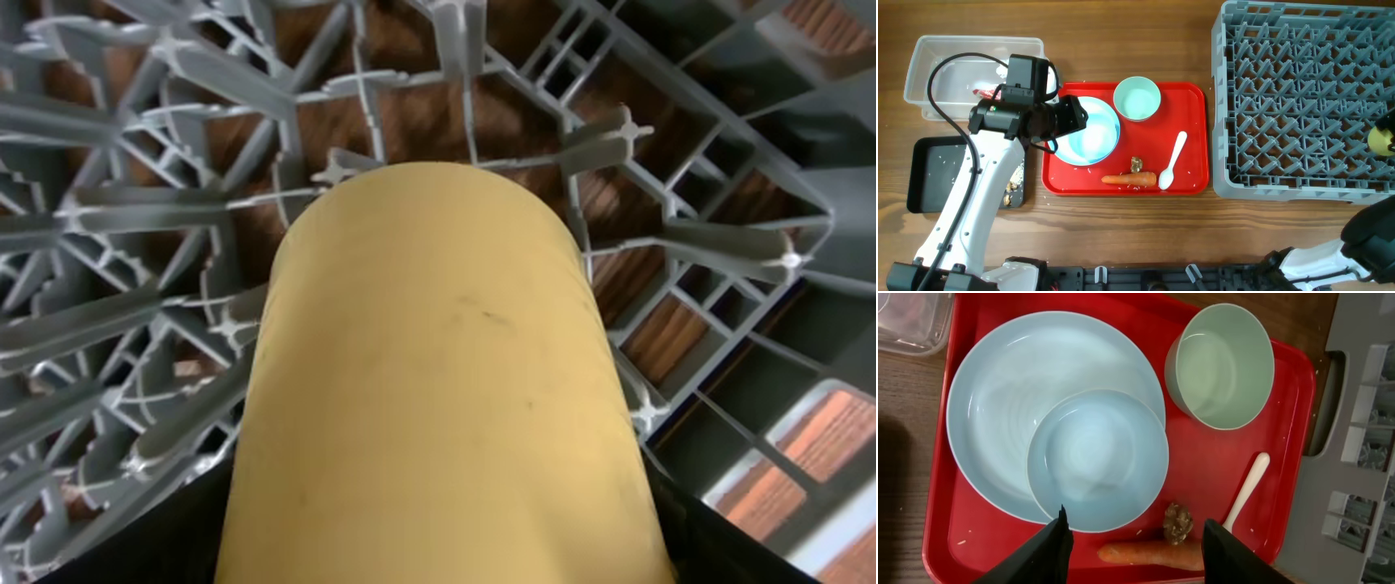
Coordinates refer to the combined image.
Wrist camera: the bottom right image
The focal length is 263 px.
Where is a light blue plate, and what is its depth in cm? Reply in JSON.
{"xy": [999, 398], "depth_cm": 22.3}
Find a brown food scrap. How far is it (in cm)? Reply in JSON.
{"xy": [1178, 523], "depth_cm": 28.8}
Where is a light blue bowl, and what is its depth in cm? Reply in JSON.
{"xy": [1097, 458], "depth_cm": 26.2}
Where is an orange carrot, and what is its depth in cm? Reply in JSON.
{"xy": [1150, 553], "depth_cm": 27.8}
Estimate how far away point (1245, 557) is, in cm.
6.4
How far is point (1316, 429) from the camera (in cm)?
38.1
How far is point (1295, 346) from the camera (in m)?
0.352
